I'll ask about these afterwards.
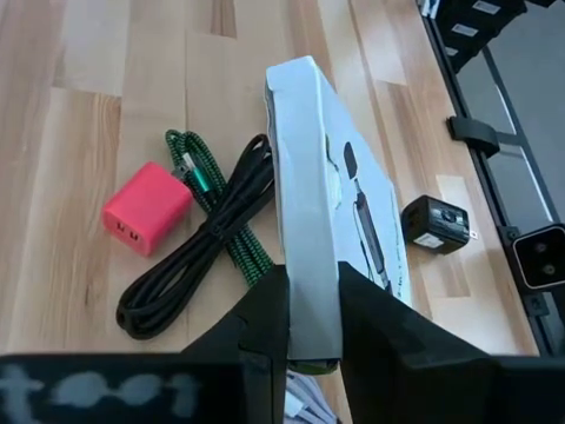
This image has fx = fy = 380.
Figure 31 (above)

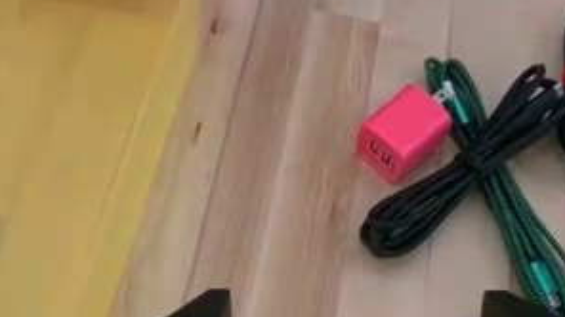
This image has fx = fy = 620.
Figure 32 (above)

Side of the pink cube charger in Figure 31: left.
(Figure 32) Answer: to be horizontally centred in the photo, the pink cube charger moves left.
